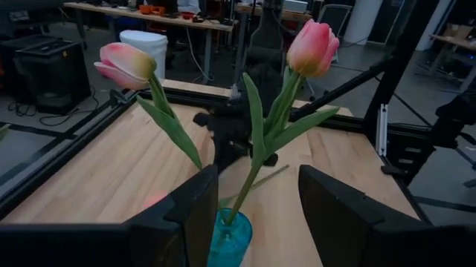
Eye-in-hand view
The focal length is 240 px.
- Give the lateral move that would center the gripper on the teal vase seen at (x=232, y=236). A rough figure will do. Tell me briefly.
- Best guess: 2 cm left.
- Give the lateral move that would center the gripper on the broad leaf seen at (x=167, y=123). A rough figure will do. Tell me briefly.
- Best guess: 8 cm left.
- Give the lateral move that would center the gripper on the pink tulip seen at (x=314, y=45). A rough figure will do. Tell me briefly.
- Best guess: 5 cm right.
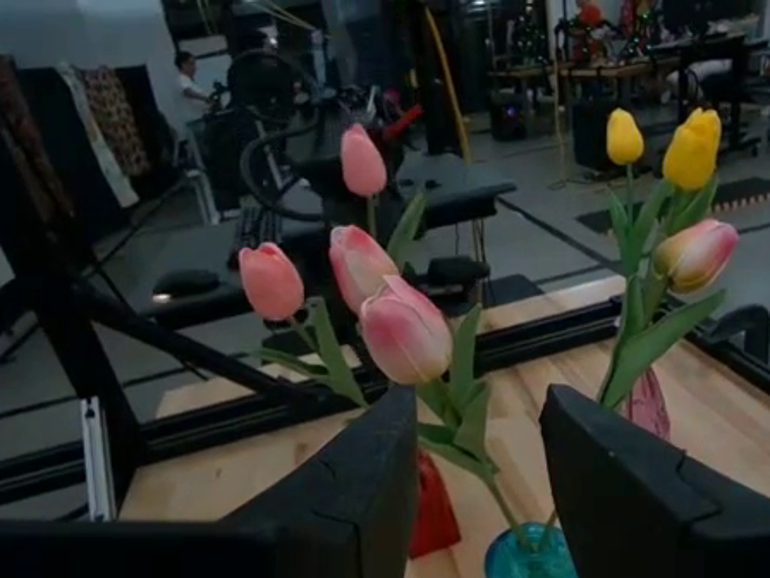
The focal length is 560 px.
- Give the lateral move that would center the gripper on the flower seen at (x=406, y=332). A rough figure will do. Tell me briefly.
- Best guess: 2 cm left.
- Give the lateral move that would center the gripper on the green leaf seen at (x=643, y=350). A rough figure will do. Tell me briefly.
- Best guess: 11 cm right.
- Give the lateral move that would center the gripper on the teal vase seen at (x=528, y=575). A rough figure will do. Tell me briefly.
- Best guess: 5 cm right.
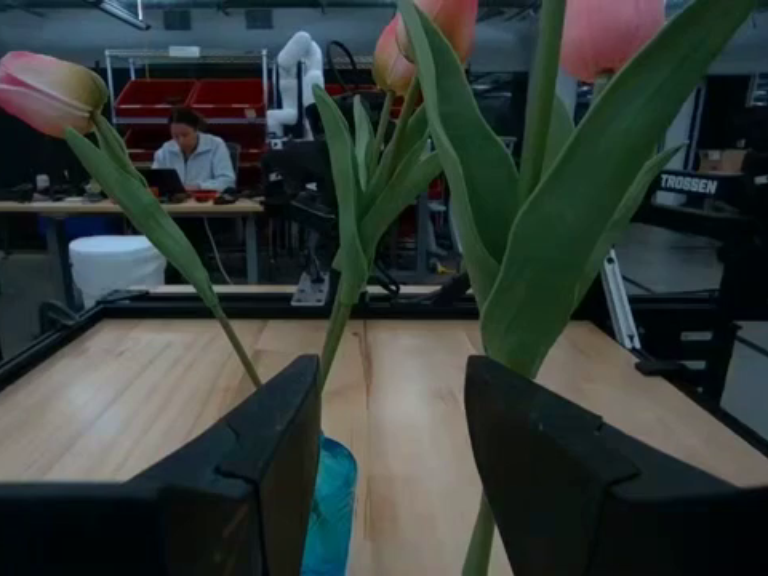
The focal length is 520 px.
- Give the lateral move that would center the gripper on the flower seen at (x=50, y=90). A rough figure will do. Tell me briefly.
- Best guess: 15 cm left.
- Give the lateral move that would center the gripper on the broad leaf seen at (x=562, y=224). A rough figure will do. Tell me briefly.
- Best guess: 3 cm right.
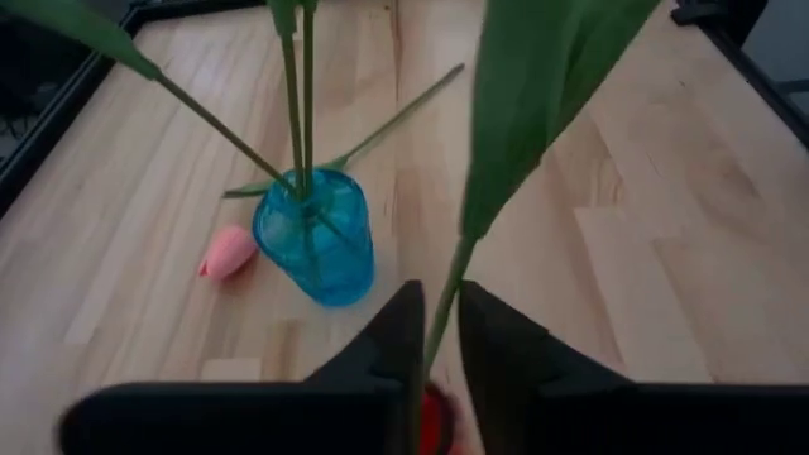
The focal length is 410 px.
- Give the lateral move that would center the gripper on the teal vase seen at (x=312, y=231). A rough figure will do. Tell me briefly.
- Best guess: 7 cm left.
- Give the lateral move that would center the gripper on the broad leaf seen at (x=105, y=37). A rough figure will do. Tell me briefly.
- Best guess: 14 cm left.
